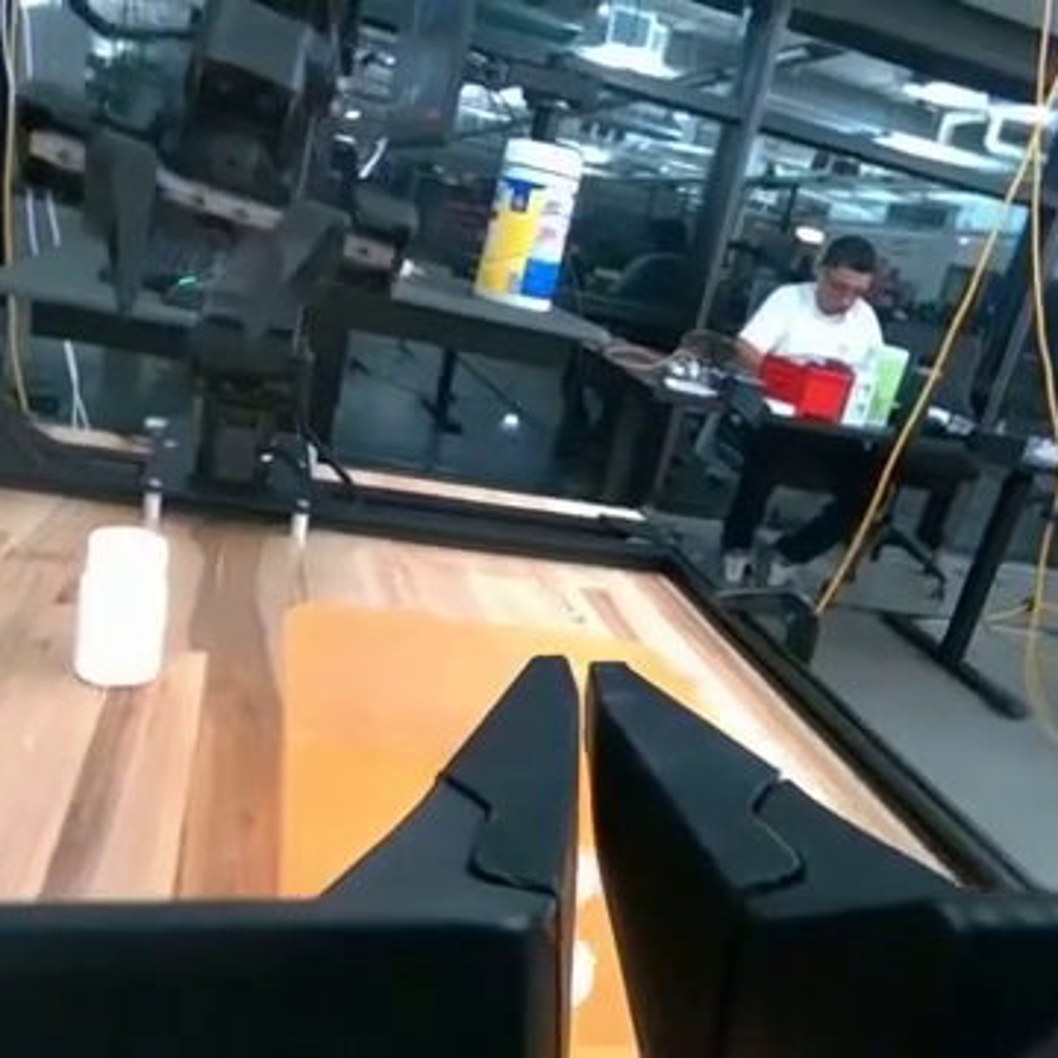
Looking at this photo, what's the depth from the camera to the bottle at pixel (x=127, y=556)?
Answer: around 18.2 inches
